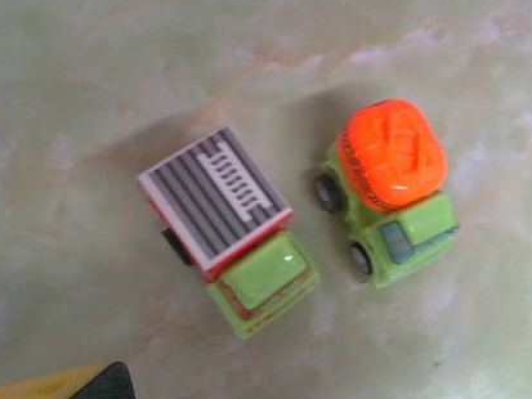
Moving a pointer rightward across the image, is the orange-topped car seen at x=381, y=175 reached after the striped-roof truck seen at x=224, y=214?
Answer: yes
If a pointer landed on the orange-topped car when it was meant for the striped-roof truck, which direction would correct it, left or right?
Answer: left
